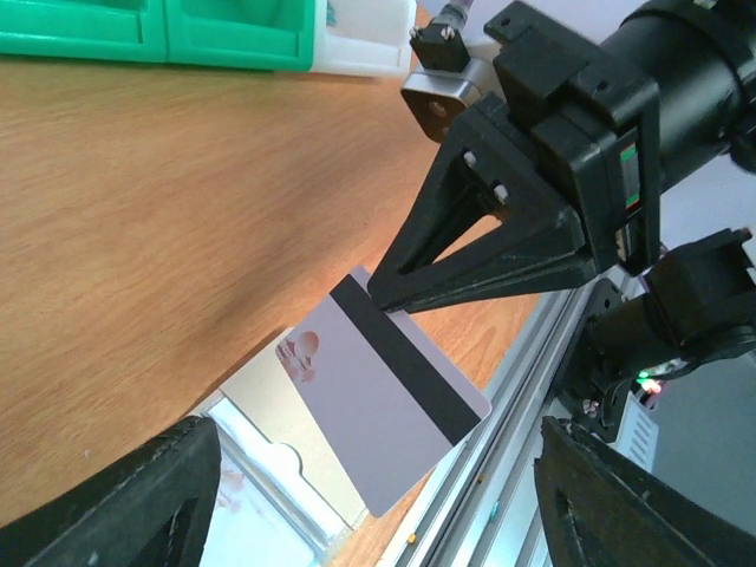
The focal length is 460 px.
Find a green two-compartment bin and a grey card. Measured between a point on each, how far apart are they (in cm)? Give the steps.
Green two-compartment bin: at (248, 34), depth ≈ 33.8 cm
Grey card: at (392, 404), depth ≈ 16.4 cm
Gap across the image ≈ 24.6 cm
Depth gap = 33.8 - 16.4 = 17.4 cm
Straight-line distance = √(gap across the image² + depth gap²) = √(24.6² + 17.4²) = 30.1 cm
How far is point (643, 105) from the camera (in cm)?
11.4
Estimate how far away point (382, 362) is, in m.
0.172
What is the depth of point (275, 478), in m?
0.232
